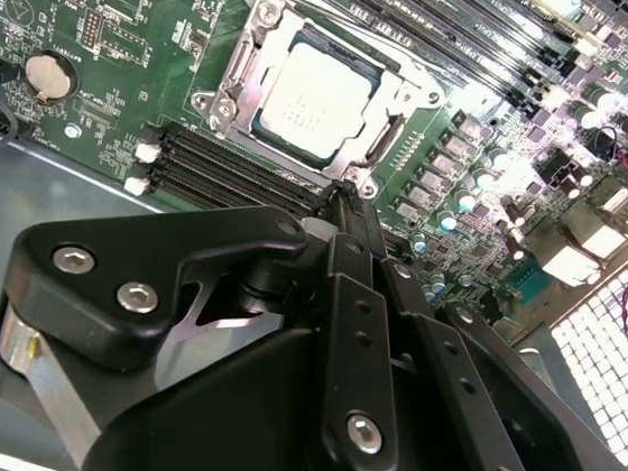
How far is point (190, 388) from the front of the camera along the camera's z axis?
0.221ft

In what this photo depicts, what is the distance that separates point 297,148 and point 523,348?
0.546ft

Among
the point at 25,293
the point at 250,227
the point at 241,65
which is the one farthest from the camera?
the point at 241,65

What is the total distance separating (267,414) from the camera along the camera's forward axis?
69 millimetres

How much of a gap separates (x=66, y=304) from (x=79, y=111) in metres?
0.189

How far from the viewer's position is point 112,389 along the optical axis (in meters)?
0.070

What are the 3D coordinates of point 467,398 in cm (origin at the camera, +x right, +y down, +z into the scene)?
(2.8, 3.0, 8.1)

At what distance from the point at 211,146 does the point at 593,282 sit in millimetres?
206

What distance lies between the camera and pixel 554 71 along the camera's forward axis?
0.188 m

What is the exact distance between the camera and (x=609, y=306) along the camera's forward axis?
210 mm

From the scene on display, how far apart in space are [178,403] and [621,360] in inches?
8.06

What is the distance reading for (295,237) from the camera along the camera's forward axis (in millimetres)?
117

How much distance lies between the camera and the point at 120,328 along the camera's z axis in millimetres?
68

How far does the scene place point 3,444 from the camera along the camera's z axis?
0.122 meters

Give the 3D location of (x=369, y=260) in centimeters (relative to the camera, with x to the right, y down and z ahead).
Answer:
(1.5, 0.7, 12.3)

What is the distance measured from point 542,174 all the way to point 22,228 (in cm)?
24.8

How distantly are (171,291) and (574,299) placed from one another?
0.223m

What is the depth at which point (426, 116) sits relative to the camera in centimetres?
21.4

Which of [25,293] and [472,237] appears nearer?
[25,293]

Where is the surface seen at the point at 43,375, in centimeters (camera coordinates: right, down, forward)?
(-4.5, 2.3, 7.3)

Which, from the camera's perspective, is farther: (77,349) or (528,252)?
(528,252)

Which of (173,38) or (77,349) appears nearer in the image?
(77,349)

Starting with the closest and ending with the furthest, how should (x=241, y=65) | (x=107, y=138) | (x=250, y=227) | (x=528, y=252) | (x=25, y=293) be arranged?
(x=25, y=293)
(x=250, y=227)
(x=241, y=65)
(x=107, y=138)
(x=528, y=252)
